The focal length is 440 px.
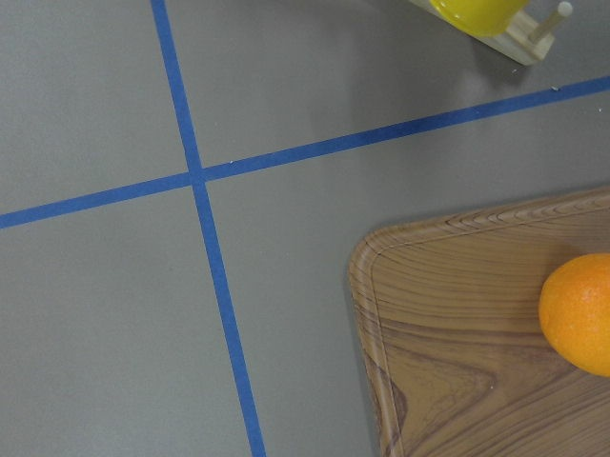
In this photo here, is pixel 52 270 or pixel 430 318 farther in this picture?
pixel 52 270

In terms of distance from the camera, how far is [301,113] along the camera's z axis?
12.73 inches

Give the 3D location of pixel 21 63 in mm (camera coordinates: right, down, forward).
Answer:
(-211, -125, 328)

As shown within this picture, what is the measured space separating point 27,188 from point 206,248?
0.463 feet

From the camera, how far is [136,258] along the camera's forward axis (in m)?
0.326

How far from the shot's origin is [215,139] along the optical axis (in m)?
0.325

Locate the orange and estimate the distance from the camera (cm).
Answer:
(579, 313), 25.8 cm

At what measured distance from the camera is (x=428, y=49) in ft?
1.052

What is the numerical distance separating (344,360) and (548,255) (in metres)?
0.160

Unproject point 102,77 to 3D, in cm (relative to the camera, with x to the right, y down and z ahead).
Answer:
(-15.0, -11.3, 32.6)

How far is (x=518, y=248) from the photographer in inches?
12.04

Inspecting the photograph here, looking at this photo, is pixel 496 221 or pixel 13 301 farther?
pixel 13 301

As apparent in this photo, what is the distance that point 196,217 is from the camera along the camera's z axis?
0.325 meters

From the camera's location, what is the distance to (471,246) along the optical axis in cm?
30.6

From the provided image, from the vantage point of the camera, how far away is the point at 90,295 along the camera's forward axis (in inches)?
12.84

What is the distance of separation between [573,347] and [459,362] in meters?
0.071
